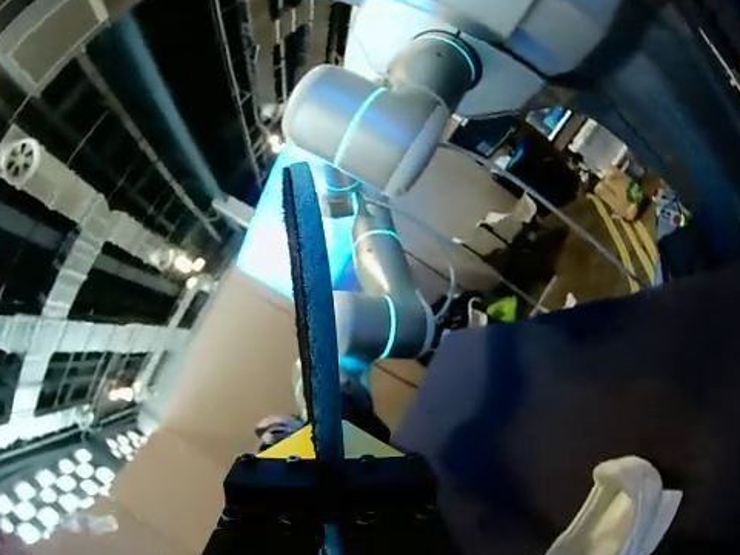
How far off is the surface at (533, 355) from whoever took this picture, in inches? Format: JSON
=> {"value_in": 22.1}
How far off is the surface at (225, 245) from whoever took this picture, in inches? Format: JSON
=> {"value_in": 277.9}
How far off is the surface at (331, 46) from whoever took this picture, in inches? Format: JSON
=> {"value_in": 234.6}
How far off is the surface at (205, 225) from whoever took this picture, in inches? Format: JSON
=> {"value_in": 251.9}
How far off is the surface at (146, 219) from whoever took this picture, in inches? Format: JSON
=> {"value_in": 184.5}
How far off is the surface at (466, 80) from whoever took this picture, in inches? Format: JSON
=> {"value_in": 16.5}
